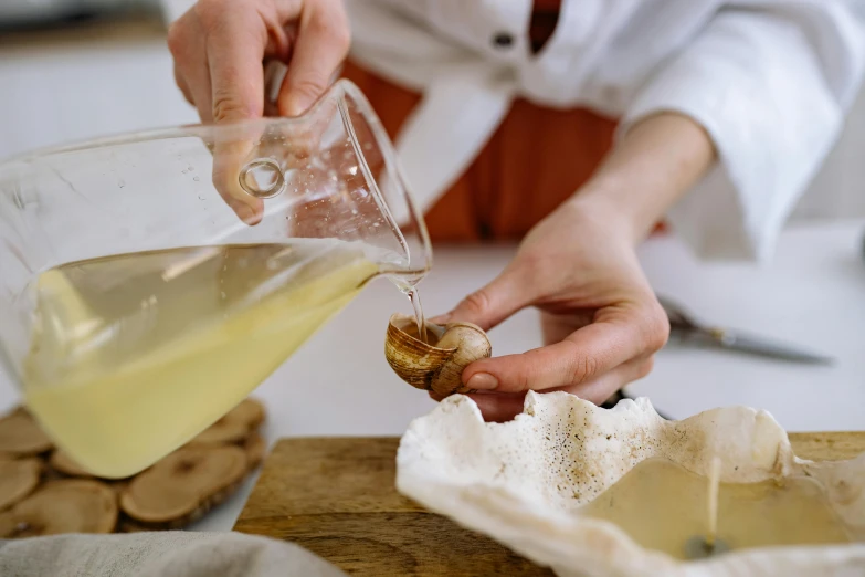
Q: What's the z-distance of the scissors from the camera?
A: 502 millimeters
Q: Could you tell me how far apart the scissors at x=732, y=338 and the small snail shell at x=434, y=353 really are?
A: 209 millimeters
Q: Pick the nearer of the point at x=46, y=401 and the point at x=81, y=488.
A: The point at x=46, y=401
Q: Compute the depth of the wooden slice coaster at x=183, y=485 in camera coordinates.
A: 412 millimeters
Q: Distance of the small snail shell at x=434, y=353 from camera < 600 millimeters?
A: Yes
